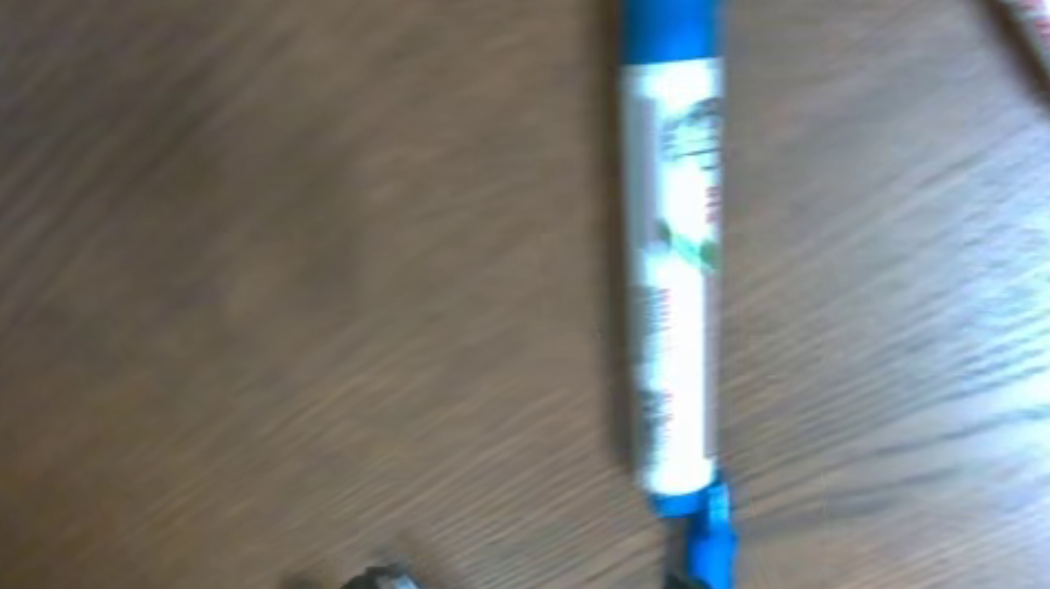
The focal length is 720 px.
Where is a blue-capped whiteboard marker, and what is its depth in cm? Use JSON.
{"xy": [672, 78], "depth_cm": 13.3}
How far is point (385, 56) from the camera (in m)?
0.149
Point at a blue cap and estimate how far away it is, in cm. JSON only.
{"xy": [677, 25], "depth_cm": 13.0}
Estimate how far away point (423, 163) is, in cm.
15.8
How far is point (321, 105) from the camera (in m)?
0.155
